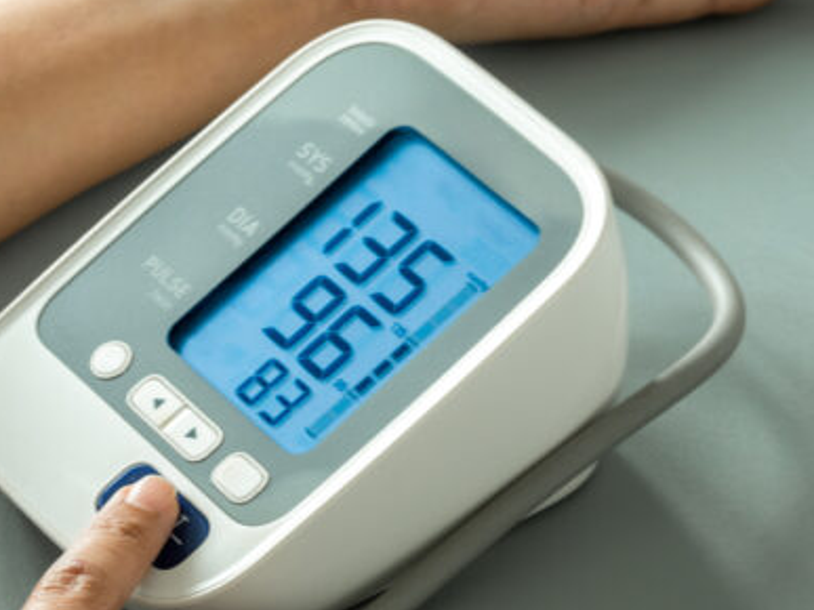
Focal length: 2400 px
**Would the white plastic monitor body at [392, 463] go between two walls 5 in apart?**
yes

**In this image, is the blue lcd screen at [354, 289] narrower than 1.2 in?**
no

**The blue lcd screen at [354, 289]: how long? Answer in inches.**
about 3.0 in

